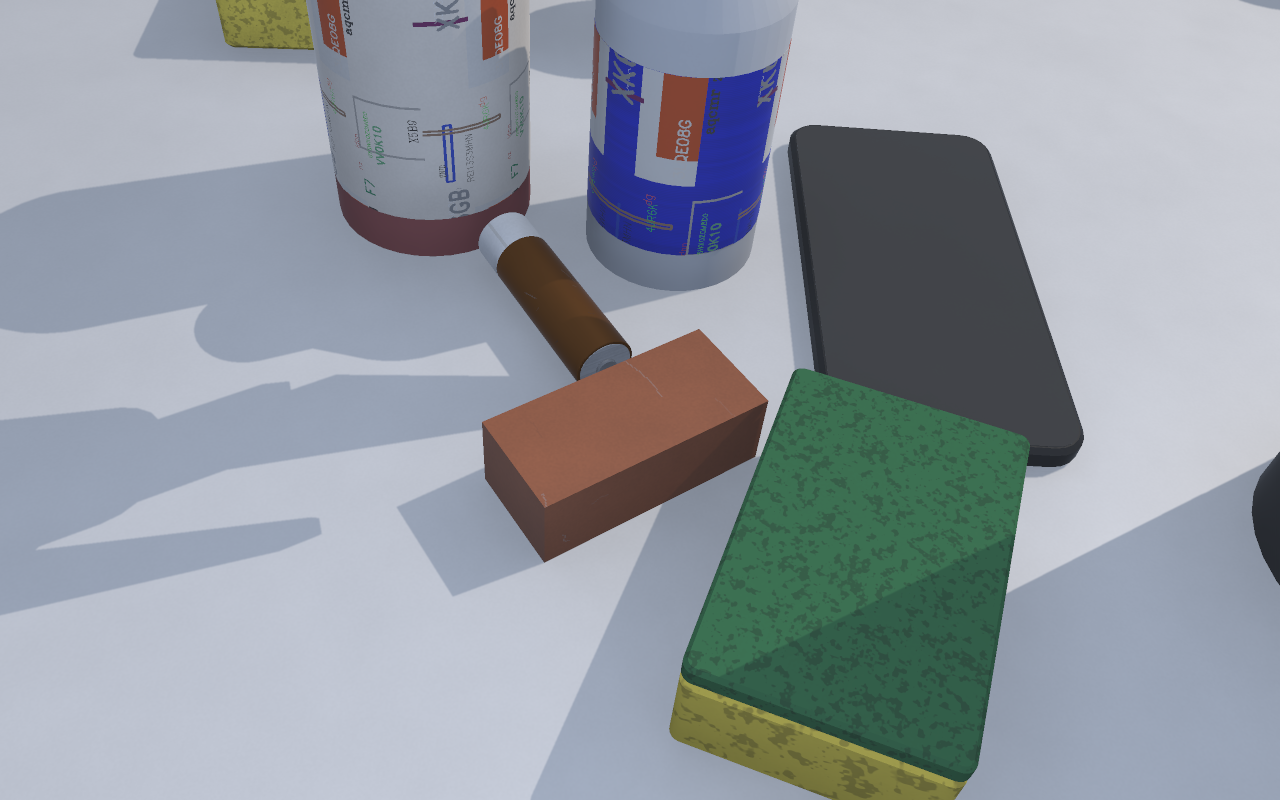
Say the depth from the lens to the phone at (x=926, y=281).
The image puts the phone at (x=926, y=281) at a depth of 35.1cm.
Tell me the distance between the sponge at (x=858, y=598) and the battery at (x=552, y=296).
The battery at (x=552, y=296) lies at a distance from the sponge at (x=858, y=598) of about 13.2cm.
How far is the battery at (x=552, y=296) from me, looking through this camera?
The distance from the camera to the battery at (x=552, y=296) is 32.1cm.
